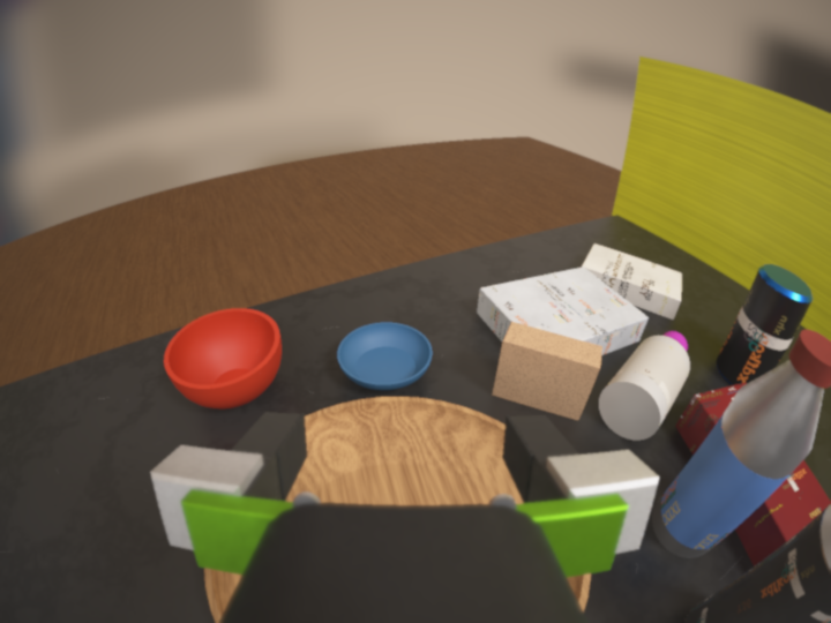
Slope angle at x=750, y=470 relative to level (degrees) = 89
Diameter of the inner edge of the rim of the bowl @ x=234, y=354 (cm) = 9.3
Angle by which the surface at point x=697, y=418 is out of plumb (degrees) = 0
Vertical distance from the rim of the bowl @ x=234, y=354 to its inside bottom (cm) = 4.6
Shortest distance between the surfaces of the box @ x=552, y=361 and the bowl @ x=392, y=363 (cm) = 5.6
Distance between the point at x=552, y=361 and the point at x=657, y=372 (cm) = 8.8
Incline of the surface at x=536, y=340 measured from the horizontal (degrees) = 0
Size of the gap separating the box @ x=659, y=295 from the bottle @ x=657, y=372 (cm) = 9.3
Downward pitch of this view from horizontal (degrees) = 36
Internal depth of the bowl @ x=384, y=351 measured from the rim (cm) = 1.8
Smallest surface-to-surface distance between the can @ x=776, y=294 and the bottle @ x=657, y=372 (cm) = 5.7
